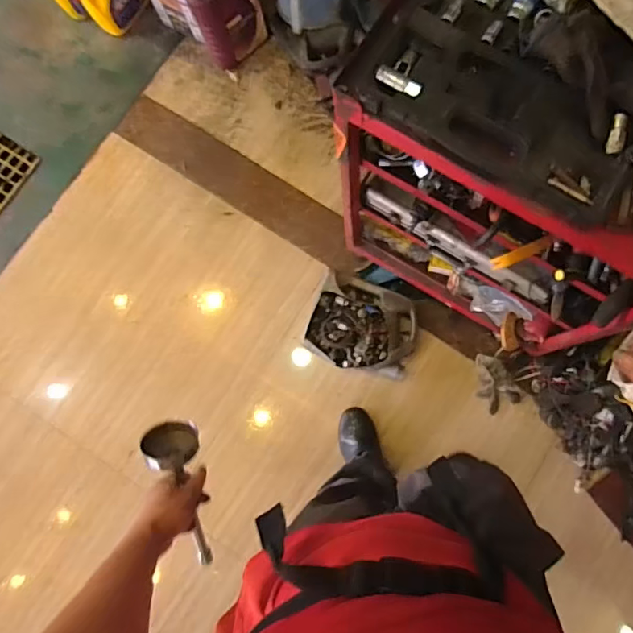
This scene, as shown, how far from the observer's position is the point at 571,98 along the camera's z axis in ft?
2.236

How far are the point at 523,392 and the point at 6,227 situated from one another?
5.538ft

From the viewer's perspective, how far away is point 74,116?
177.9 centimetres

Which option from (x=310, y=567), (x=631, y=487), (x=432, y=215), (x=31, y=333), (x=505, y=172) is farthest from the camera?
(x=31, y=333)

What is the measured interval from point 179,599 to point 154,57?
168.8cm

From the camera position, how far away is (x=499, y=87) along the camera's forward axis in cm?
69.9

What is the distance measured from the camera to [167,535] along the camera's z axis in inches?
24.97

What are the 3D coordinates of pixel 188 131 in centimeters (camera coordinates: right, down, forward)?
(-40.1, -58.7, 167.6)

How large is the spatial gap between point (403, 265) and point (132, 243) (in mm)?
843

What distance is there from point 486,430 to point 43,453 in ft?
4.196

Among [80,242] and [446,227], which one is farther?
[80,242]

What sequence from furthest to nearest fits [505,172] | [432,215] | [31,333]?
[31,333] > [432,215] > [505,172]

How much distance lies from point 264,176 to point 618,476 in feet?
4.490

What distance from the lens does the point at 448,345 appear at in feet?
4.828

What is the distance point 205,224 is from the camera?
159.9cm

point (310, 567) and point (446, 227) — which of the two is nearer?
point (310, 567)

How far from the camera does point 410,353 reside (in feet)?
4.813

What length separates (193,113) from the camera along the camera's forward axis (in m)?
1.691

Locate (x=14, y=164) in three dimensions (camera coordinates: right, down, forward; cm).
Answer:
(-98.6, -50.0, 179.4)

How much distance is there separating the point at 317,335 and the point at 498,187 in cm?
79.8

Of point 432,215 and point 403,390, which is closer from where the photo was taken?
point 432,215

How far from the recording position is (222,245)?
157.7 cm

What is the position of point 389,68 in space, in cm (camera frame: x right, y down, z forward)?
(10.5, -35.1, 71.9)
